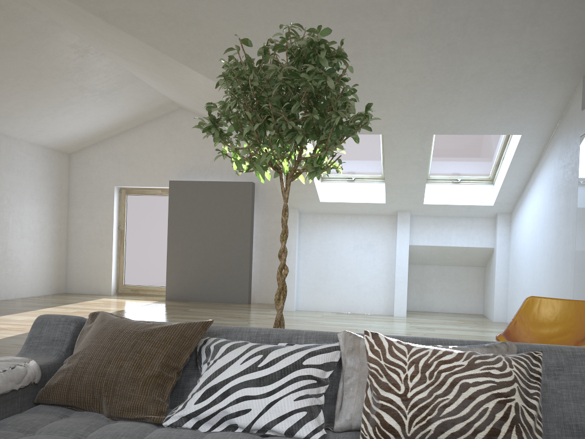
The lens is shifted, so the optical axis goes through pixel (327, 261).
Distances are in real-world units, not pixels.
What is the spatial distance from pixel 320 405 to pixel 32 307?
750 centimetres

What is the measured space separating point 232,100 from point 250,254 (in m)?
7.20

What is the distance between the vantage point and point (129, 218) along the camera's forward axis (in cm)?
1017

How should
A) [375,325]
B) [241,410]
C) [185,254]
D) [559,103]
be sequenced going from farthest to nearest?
1. [185,254]
2. [375,325]
3. [559,103]
4. [241,410]

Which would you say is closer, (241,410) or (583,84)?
(241,410)

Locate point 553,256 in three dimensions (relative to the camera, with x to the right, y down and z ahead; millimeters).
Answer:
(2586, -60, 5809)

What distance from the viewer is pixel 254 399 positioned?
5.27 feet

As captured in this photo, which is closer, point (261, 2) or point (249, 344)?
point (249, 344)

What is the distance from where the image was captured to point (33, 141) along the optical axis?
9.05 m

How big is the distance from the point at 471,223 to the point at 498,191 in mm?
925

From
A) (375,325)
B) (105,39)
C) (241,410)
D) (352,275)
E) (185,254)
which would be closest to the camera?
(241,410)

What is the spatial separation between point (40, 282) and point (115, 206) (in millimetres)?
1969

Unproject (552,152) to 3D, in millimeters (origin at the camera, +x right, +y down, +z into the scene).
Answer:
(2654, -1281, 5977)

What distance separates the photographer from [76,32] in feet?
20.7

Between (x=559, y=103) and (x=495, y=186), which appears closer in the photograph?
(x=559, y=103)

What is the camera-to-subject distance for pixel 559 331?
3679 mm

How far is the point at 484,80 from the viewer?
17.3 feet

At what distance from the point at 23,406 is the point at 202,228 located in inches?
308

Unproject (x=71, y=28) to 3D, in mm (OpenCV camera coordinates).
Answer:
(-3151, -2858, 6229)

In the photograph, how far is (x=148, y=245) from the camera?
399 inches

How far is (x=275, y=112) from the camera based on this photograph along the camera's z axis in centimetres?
223

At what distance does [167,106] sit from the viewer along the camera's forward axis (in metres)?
9.51

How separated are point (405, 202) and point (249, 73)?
19.4 feet
